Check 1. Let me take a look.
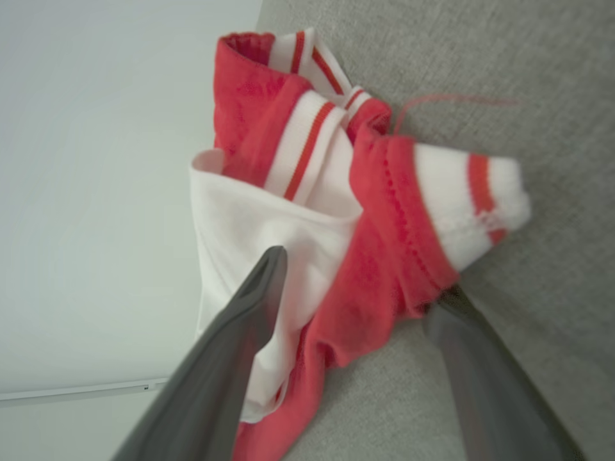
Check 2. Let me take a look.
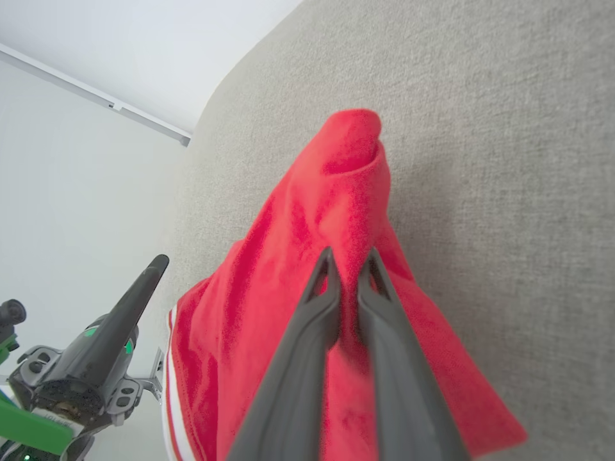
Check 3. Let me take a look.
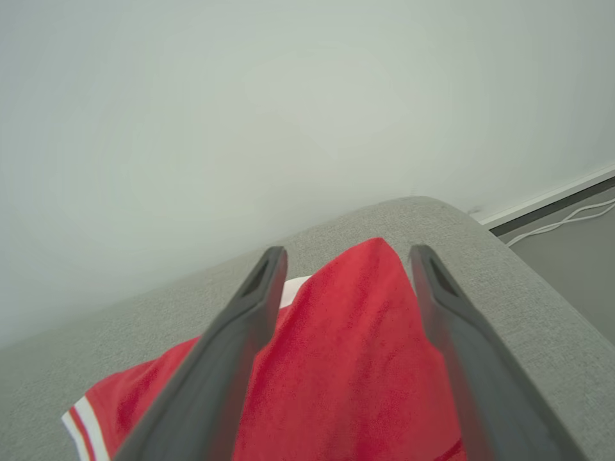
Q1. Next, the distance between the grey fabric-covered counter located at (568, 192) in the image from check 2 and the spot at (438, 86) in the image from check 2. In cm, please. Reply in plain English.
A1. They're about 8.4cm apart.

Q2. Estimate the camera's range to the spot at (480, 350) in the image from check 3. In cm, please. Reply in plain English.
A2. 6.5cm from the camera.

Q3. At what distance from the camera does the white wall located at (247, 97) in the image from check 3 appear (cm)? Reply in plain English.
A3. Depth: 37.4cm.

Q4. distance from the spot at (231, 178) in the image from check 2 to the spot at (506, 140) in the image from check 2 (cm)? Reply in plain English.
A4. My estimate is 27.1cm.

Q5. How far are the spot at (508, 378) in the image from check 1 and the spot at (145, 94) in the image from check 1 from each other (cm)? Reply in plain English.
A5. I'd say 64.3cm.

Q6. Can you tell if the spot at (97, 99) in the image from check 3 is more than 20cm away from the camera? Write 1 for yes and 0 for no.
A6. 1

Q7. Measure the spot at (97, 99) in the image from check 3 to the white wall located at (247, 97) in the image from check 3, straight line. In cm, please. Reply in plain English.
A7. Approximately 15.8cm.

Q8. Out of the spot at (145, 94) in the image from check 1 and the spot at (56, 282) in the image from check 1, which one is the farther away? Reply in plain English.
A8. The spot at (56, 282) in the image from check 1 is deeper.

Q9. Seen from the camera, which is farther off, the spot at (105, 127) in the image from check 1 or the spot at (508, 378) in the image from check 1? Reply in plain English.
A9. The spot at (105, 127) in the image from check 1 lies farther out.

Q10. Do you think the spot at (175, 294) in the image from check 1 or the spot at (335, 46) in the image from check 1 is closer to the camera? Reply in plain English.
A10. The spot at (335, 46) in the image from check 1 is closer.

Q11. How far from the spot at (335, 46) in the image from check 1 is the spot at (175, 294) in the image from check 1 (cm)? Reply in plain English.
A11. Best guess: 93.5cm.

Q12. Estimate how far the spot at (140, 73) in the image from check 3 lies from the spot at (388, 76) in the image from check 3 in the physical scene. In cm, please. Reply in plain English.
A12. Approximately 28.0cm.

